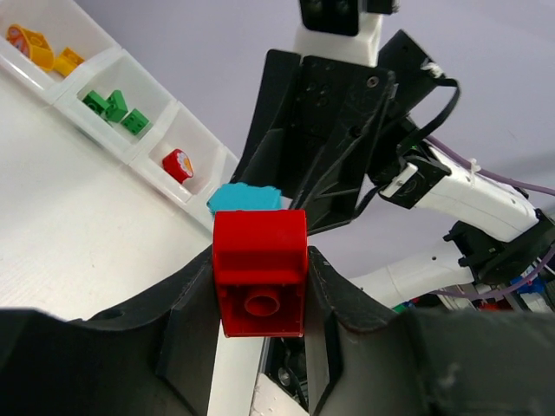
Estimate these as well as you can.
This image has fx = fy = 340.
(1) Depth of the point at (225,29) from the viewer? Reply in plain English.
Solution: The point at (225,29) sits 656 millimetres from the camera.
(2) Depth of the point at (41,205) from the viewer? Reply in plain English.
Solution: The point at (41,205) sits 383 millimetres from the camera.
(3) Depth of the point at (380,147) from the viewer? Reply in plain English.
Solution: The point at (380,147) sits 312 millimetres from the camera.
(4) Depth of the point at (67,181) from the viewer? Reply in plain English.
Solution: The point at (67,181) sits 428 millimetres from the camera.
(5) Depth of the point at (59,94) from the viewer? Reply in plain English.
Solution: The point at (59,94) sits 443 millimetres from the camera.
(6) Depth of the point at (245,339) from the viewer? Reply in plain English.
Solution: The point at (245,339) sits 538 millimetres from the camera.
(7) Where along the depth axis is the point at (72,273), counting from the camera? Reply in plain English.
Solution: The distance from the camera to the point at (72,273) is 370 millimetres.
